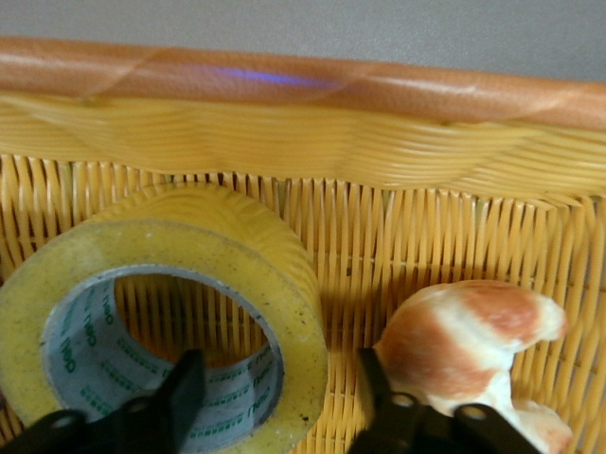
Does the gripper move away from the tape seen at (x=70, y=354) when it travels right? Write 1 for yes and 0 for no. Answer: 1
To be placed on the tape seen at (x=70, y=354), does the yellow basket seen at (x=415, y=177) have to go down or up in the frame? Answer: down
Which way — right or left — should the gripper move to back off from the yellow basket seen at (x=415, y=177)? Answer: left
